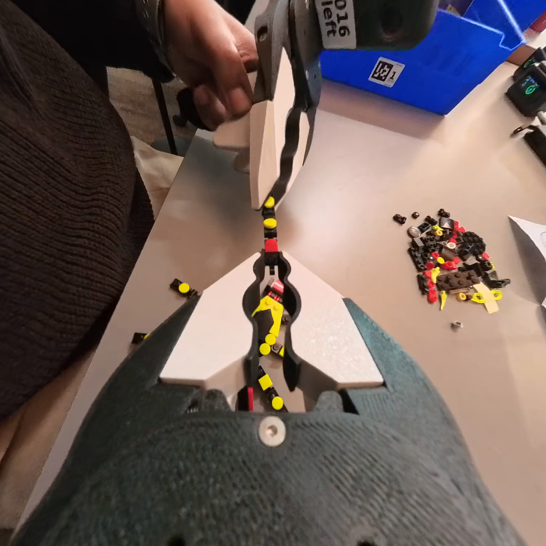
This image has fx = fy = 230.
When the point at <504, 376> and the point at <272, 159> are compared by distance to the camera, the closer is the point at <272, 159>.
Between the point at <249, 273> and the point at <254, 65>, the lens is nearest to the point at <249, 273>.
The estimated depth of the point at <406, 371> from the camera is 6.6cm.
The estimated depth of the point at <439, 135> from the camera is 36.0cm.
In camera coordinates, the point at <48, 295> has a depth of 14.7cm.
